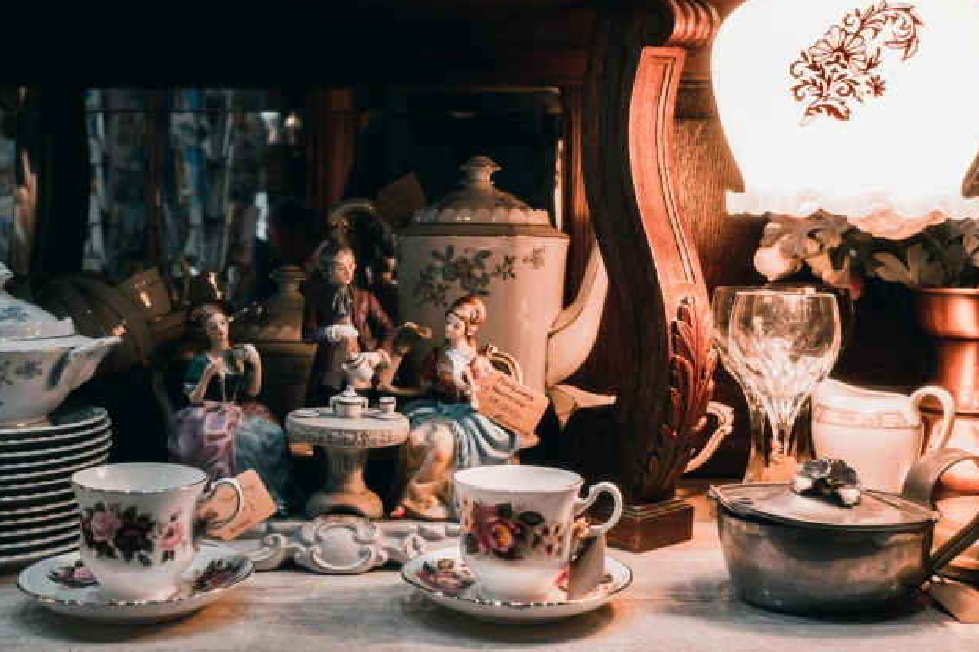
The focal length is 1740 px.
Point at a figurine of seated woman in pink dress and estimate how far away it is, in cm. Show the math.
Location: (448, 421)
Edges: (431, 520), (472, 296)
Size in the image = sqrt((472 - 431)**2 + (520 - 296)**2) = 228 px
Physical size ~ 16.1 cm
Depth = focal length * physical size / size in the image = 1740 * 16.1 / 228 = 122.9 cm
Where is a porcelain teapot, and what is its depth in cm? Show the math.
Location: (495, 274)
Edges: (348, 201), (593, 340)
Size in the image = sqrt((593 - 348)**2 + (340 - 201)**2) = 282 px
Physical size ~ 21.3 cm
Depth = focal length * physical size / size in the image = 1740 * 21.3 / 282 = 131.4 cm
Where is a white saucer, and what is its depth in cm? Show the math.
Location: (104, 610)
Edges: (25, 594), (249, 575)
Size in the image = sqrt((249 - 25)**2 + (594 - 575)**2) = 225 px
Physical size ~ 13.7 cm
Depth = focal length * physical size / size in the image = 1740 * 13.7 / 225 = 105.9 cm
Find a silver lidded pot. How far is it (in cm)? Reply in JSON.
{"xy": [844, 534], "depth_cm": 105.5}
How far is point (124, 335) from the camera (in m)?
1.31
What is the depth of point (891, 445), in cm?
124.2
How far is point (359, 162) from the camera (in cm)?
150.7
